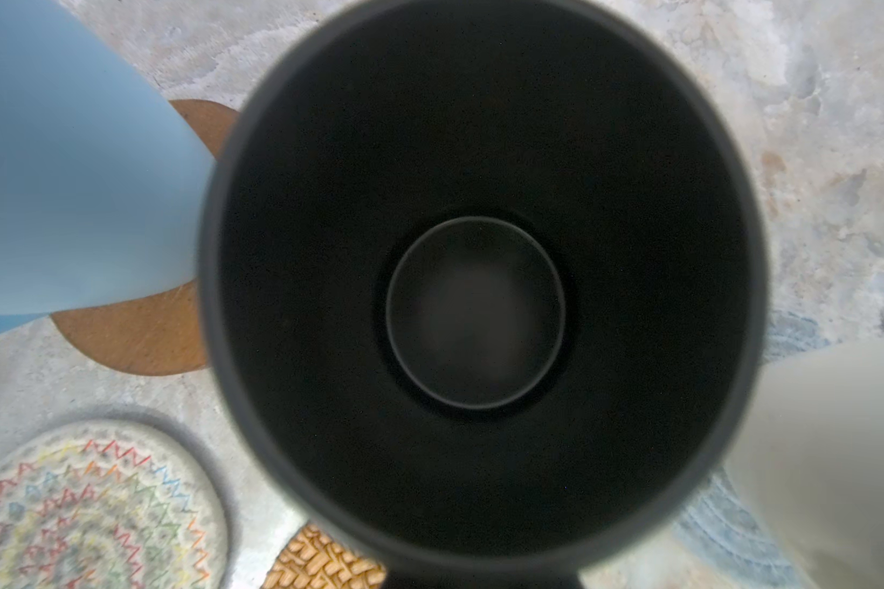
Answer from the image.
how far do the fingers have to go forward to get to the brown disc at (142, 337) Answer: 5.9 cm
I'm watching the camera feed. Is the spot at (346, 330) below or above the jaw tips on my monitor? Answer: above
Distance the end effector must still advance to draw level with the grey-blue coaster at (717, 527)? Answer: 2.4 cm
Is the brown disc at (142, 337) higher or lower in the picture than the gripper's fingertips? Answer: higher
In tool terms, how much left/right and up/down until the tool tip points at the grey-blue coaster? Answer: 9.7 cm right; 6.2 cm down
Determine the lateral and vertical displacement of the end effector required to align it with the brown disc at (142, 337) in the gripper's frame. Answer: 13.3 cm left; 0.2 cm up
